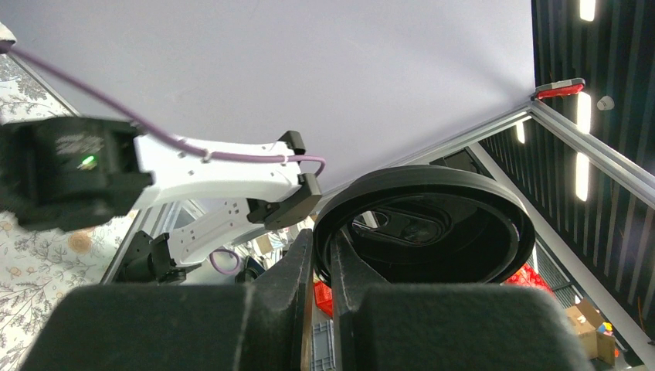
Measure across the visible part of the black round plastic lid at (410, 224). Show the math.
Real size: about 8.1 cm
Endpoints: (315, 225), (530, 223)
Size in pixels = sqrt((530 - 315)^2 + (225 - 223)^2) = 215 px
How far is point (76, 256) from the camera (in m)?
0.56
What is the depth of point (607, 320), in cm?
329.4
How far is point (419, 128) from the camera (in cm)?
87.1
